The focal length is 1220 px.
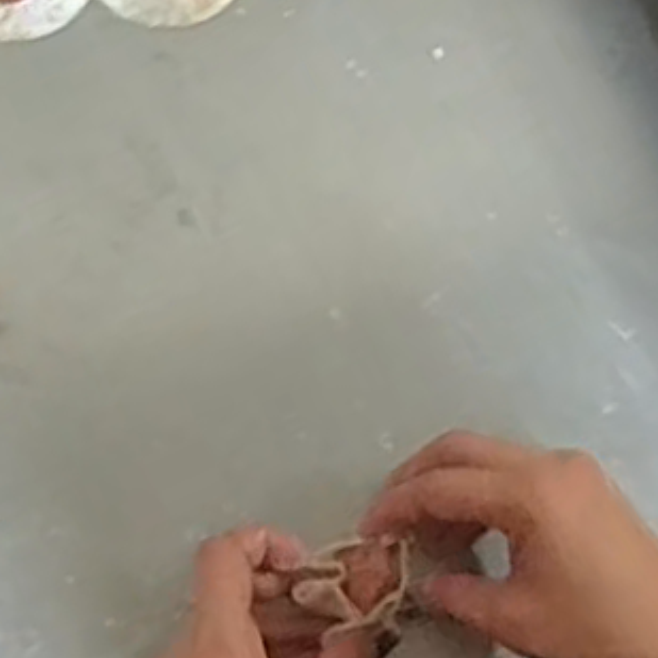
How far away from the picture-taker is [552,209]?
0.533m

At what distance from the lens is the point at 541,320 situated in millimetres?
520

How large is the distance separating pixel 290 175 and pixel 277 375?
0.289 ft

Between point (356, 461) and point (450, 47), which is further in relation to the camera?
point (450, 47)

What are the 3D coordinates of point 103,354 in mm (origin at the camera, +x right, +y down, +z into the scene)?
(-93, 11, 500)

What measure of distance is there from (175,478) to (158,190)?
12.4 centimetres

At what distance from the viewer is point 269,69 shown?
53.8 cm

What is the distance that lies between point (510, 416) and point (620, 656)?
0.129 meters

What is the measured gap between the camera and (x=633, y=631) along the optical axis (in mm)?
403

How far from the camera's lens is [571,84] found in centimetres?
55.0

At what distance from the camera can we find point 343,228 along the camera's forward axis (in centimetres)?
52.2

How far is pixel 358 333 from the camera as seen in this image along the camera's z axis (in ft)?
1.679

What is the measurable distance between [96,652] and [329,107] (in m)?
0.248

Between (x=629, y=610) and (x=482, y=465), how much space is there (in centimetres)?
6.7

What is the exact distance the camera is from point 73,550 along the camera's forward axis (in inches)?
19.09

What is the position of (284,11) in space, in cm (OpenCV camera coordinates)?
(-2.0, -14.2, 54.5)

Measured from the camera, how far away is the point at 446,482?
439mm

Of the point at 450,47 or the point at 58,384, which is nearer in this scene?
the point at 58,384

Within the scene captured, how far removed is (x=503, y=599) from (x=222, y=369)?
0.148 metres

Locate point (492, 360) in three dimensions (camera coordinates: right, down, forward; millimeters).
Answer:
(67, 13, 514)
